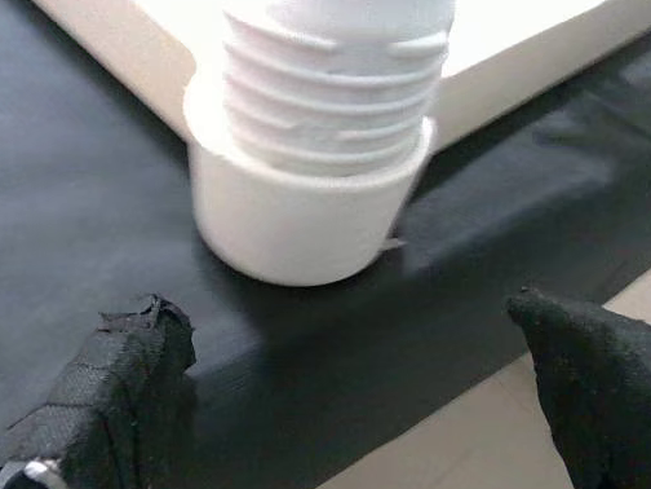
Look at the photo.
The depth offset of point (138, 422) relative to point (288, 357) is -56 mm.
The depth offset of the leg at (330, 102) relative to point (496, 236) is -75 mm.
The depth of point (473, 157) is 186 mm.
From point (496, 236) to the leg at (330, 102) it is 95 mm.
